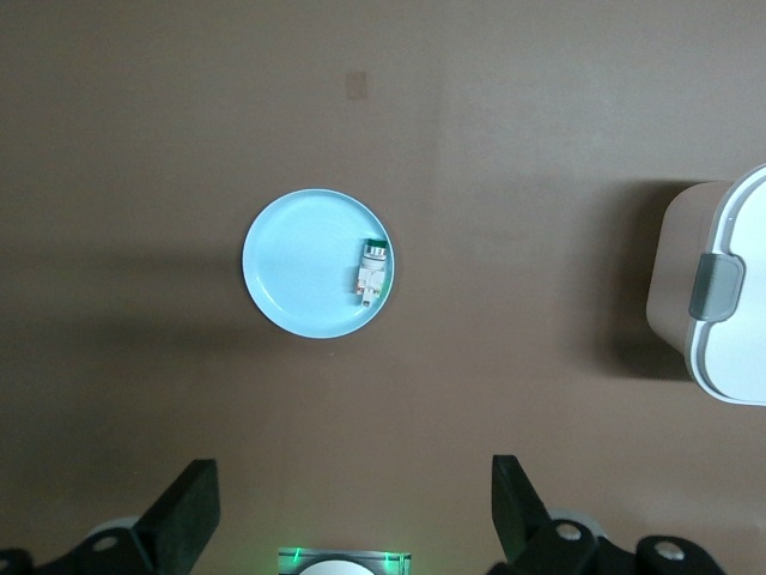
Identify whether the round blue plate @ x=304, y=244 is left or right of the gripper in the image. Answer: The answer is left.
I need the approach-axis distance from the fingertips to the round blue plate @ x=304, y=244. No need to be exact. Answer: Around 0.42 metres forward.
